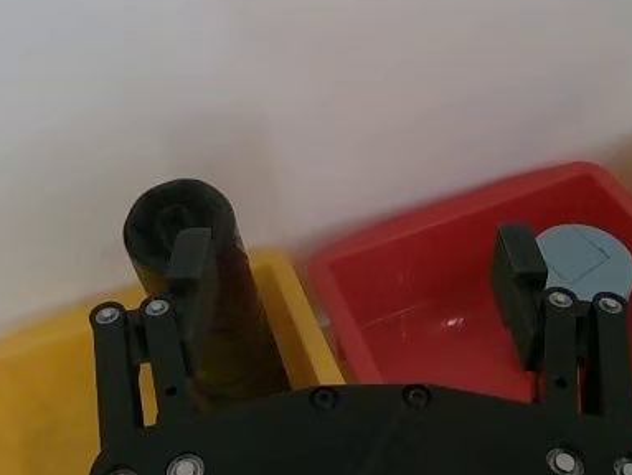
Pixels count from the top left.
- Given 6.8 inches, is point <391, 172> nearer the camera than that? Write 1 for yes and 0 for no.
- 0
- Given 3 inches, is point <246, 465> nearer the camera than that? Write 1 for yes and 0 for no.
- 0
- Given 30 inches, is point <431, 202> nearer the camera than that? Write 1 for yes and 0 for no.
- 1
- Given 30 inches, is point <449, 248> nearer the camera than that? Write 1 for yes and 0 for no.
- 1
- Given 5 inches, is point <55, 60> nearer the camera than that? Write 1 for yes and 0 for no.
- 0
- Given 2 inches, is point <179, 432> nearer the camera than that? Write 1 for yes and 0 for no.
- 0
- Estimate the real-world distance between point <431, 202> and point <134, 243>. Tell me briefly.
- roughly 7.4 inches
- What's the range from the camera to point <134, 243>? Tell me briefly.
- Estimated at 9.6 inches.
